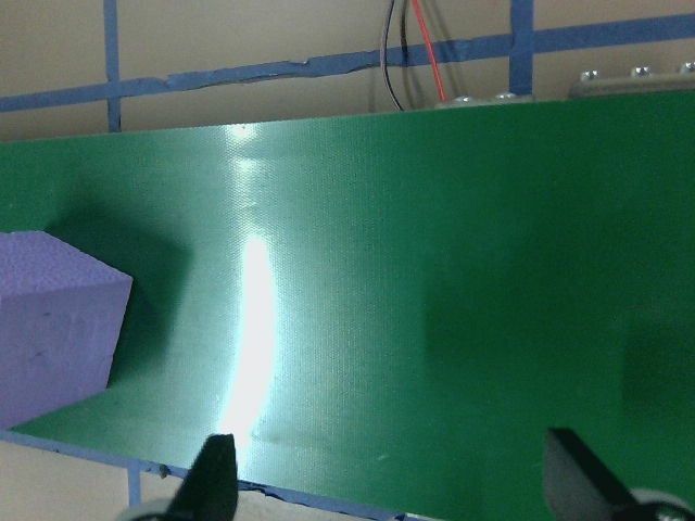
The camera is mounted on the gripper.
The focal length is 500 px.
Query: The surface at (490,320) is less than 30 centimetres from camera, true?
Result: yes
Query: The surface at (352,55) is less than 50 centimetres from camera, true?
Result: yes
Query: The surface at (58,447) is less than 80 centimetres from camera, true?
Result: yes
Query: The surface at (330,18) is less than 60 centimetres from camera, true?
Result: yes
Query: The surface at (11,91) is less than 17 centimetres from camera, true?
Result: no
